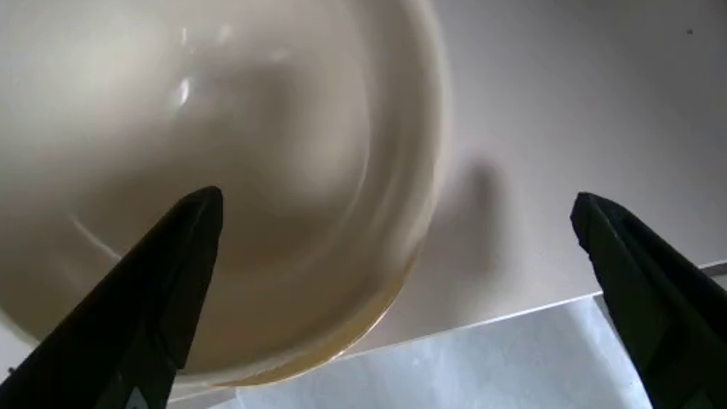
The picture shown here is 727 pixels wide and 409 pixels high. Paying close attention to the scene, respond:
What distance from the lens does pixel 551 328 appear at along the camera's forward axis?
0.577m

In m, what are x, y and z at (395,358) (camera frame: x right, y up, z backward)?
(0.042, -0.202, -0.605)

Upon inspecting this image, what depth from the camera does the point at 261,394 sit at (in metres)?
0.625

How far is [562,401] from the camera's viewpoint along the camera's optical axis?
0.553m

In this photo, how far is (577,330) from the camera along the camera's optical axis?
1.872 ft

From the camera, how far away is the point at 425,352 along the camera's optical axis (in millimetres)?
598

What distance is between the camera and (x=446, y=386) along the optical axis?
58.3 centimetres

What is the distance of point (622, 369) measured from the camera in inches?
21.62

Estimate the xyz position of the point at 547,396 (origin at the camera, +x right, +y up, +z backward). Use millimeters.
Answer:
(223, -234, -557)

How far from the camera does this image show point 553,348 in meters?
0.571

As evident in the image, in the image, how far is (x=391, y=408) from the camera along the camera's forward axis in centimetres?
58.9

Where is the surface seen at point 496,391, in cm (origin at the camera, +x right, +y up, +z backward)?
(16.5, -23.2, -57.1)
